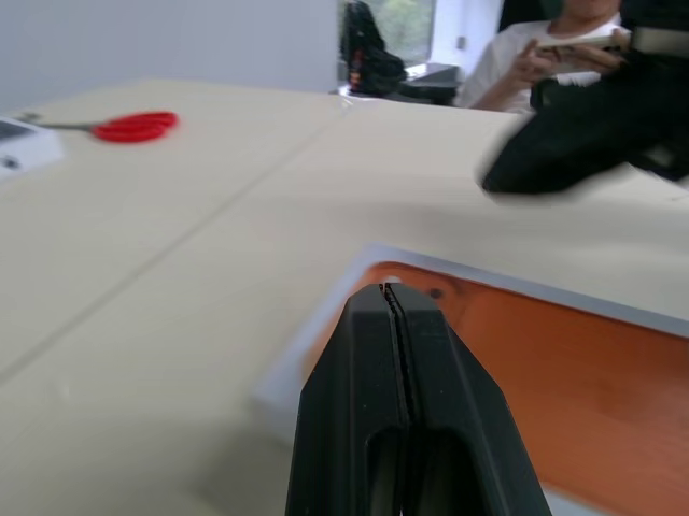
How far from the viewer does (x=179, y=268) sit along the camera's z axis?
263 mm

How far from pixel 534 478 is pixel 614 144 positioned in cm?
12.7

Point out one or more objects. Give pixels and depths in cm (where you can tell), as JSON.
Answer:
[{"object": "seated person", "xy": [539, 54], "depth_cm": 82.8}, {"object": "lid", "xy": [559, 355]}]

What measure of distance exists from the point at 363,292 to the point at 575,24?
42.40 inches

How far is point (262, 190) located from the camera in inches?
14.09

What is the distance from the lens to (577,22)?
0.896 metres

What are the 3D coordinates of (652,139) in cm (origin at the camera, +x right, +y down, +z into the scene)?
(10.7, -4.1, 14.5)

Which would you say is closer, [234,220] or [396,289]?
[396,289]

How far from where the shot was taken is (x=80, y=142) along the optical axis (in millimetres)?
463

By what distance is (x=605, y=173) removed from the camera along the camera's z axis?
0.503 feet

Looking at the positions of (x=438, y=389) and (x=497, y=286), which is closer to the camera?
(x=438, y=389)

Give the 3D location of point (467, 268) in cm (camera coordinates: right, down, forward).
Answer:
(7.4, 0.6, 25.4)

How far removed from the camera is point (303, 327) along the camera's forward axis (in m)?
0.216

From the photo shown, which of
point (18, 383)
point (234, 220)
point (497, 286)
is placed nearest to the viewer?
point (18, 383)

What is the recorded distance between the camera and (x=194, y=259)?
0.270m

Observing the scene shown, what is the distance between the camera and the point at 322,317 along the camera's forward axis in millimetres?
221

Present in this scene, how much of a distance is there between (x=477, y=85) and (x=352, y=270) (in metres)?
0.875
